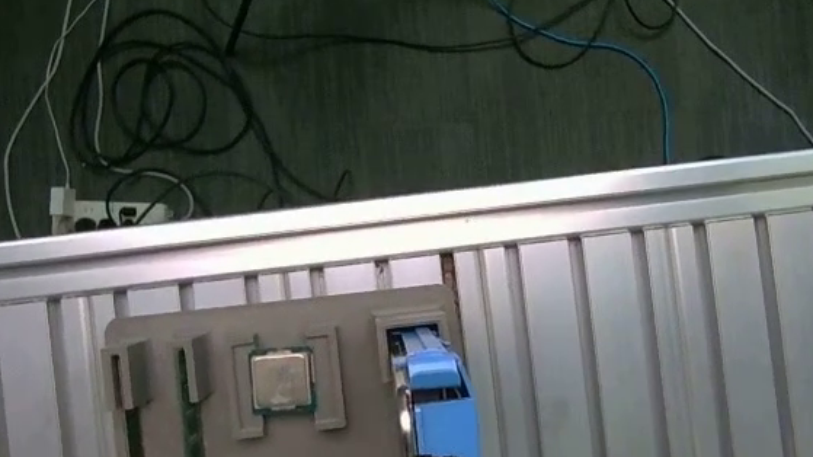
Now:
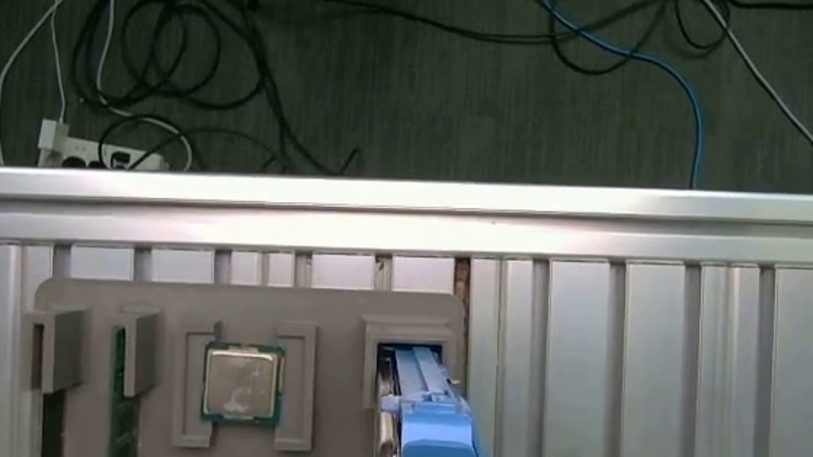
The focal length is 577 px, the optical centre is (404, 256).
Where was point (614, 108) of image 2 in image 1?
[581, 97]
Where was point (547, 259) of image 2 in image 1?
[515, 244]
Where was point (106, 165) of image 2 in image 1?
[115, 220]
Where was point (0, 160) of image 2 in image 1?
[17, 231]
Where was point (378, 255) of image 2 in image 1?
[377, 261]
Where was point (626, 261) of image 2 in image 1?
[580, 236]
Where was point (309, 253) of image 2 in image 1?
[320, 268]
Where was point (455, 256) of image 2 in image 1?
[440, 253]
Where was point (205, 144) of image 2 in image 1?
[204, 188]
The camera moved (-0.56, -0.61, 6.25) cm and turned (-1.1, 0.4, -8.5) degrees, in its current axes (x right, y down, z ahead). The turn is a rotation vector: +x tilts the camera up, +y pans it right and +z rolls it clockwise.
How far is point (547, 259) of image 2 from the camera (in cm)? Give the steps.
Same point in image 1: (515, 244)
Lens distortion: small
Without the rotation = (515, 244) rotated by (1.1, -0.4, 8.5) degrees = (512, 249)
Disparity in x = 512 - 547 = -35 px
Pixels from centre = 512 - 404 = 108 px
Depth = (focal length * move right - pixels from centre * move ahead) / disparity = (577 * (-0.56) - 108 * 6.25) / (-35) = (-323.12 - 675) / (-35) = -998.12 / (-35) = 28.5 cm
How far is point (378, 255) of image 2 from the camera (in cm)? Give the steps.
Same point in image 1: (377, 261)
Lens distortion: small
Without the rotation = (377, 261) rotated by (1.1, -0.4, 8.5) degrees = (373, 246)
Disparity in y = 246 - 255 = -9 px, too small to triangulate
Depth by eye: about 29.2 cm
